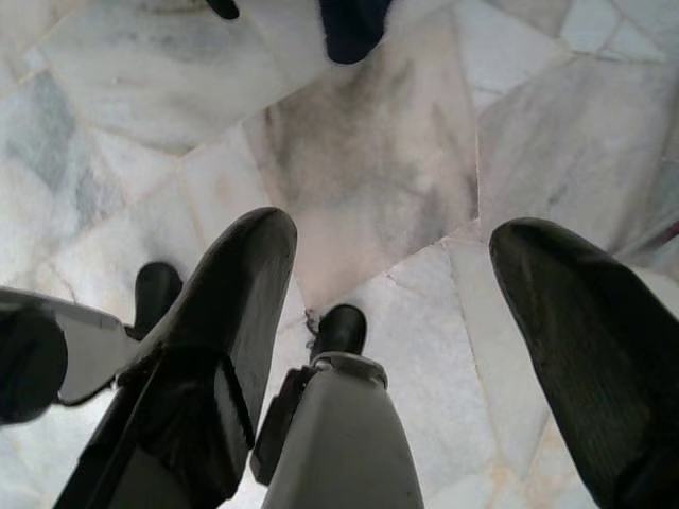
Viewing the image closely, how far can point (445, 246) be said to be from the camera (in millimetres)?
610

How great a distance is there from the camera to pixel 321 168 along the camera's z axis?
2.010ft

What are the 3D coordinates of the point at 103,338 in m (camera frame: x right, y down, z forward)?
(-0.226, 0.086, 0.398)

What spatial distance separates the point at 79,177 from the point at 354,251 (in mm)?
421

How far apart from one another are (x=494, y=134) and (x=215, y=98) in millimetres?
404

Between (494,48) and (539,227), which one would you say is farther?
(494,48)

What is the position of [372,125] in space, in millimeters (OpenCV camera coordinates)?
(43, -174, 610)

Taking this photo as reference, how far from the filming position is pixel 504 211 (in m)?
0.61

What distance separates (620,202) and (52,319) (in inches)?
27.16

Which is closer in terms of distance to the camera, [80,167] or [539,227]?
[539,227]

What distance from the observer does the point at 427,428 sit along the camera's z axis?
24.44 inches

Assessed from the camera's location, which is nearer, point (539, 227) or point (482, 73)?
point (539, 227)

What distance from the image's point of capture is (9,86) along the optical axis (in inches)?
24.76

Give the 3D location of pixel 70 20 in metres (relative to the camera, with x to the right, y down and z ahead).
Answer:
(-0.401, -0.333, 0.622)

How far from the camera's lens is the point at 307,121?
0.61 m

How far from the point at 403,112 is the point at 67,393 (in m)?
0.52

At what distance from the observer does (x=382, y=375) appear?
0.35 metres

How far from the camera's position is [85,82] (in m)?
0.62

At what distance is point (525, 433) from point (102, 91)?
794 millimetres

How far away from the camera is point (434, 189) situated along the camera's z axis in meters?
0.61

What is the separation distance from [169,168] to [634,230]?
67.4 cm
